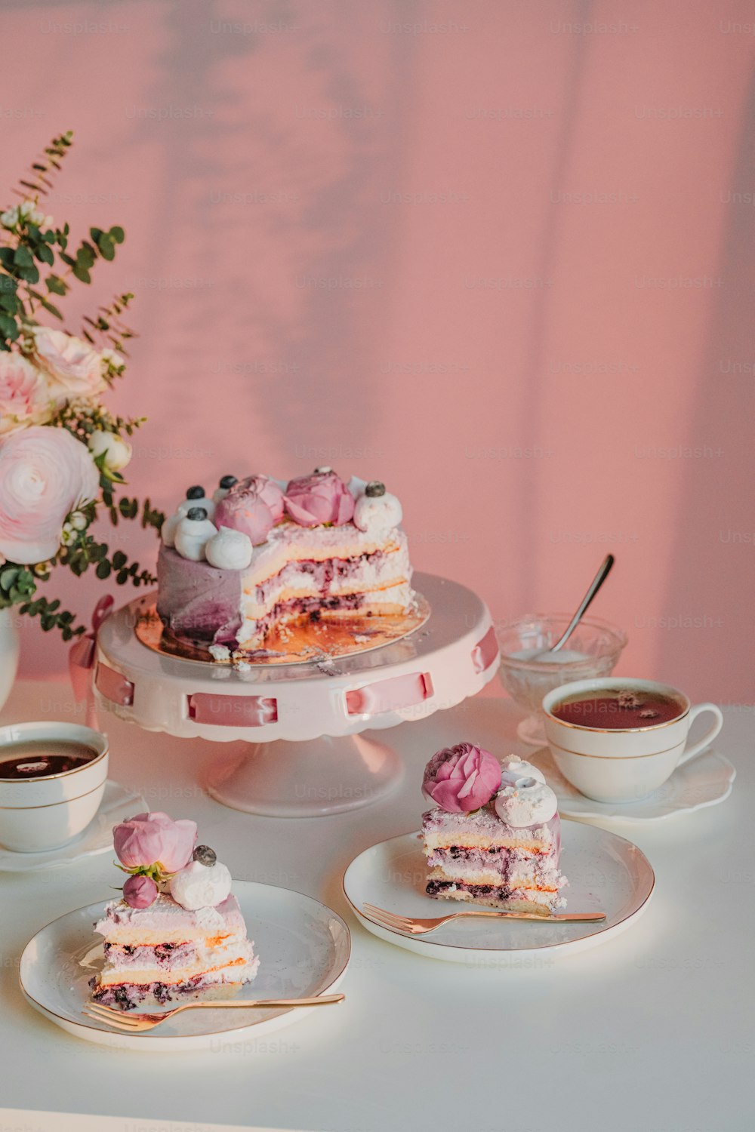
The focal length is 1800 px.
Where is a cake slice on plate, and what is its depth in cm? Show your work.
Position in the image: (170, 919)
Edges: (161, 813), (177, 998)
Span in the image = √((177 - 161)² + (998 - 813)²) = 186 px
Real span ≈ 11.0 cm
Distance = focal length · real span / span in the image = 1800 · 11.0 / 186 = 106.5 cm
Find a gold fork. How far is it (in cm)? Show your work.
Position in the image: (222, 1003)
Edges: (81, 1012), (344, 996)
Span in the image = √((344 - 81)² + (1012 - 996)²) = 263 px
Real span ≈ 15.1 cm
Distance = focal length · real span / span in the image = 1800 · 15.1 / 263 = 103.3 cm
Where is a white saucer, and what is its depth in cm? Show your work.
Position in the image: (278, 946)
Edges: (25, 994), (349, 955)
Span in the image = √((349 - 25)² + (994 - 955)²) = 326 px
Real span ≈ 19.6 cm
Distance = focal length · real span / span in the image = 1800 · 19.6 / 326 = 108.2 cm
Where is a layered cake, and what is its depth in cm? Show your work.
Position in the image: (280, 558)
Edges: (158, 579), (404, 536)
Span in the image = √((404 - 158)² + (579 - 536)²) = 250 px
Real span ≈ 19.6 cm
Distance = focal length · real span / span in the image = 1800 · 19.6 / 250 = 141.1 cm
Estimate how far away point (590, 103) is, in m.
1.889
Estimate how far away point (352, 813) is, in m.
1.316
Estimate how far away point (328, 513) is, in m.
1.422
